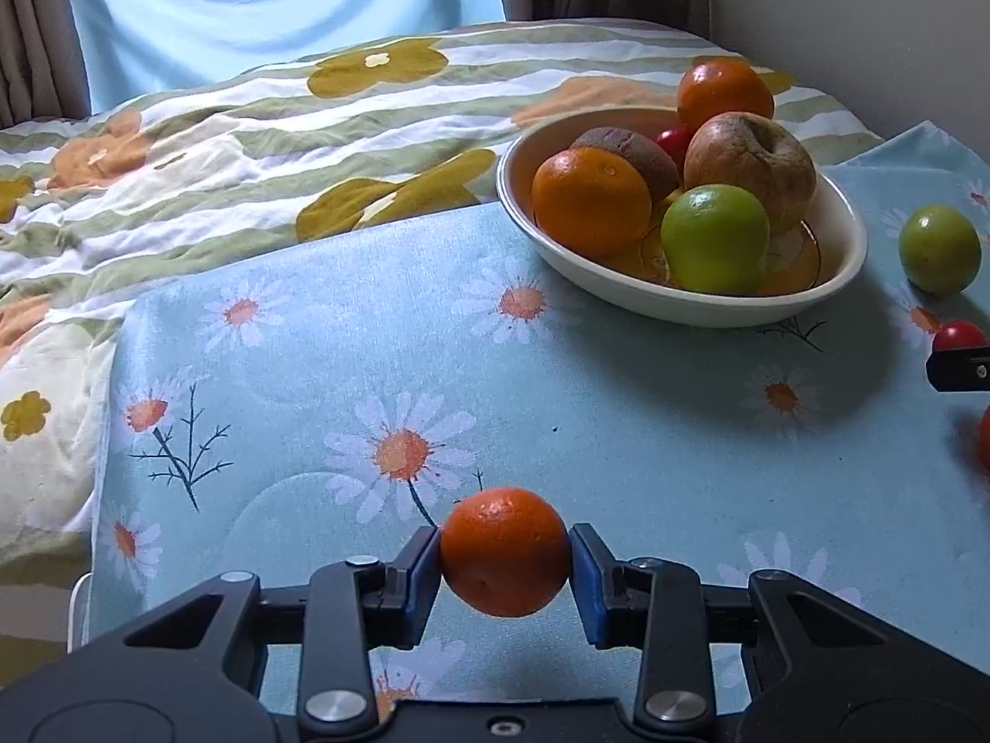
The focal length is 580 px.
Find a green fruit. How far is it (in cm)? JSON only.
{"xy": [714, 231], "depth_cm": 22.6}
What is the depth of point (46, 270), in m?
0.65
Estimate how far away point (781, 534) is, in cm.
19.4
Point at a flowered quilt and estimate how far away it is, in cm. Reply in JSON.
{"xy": [32, 235], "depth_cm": 68.3}
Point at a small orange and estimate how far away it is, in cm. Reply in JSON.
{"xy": [504, 551], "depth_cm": 13.3}
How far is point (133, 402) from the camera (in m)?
0.24
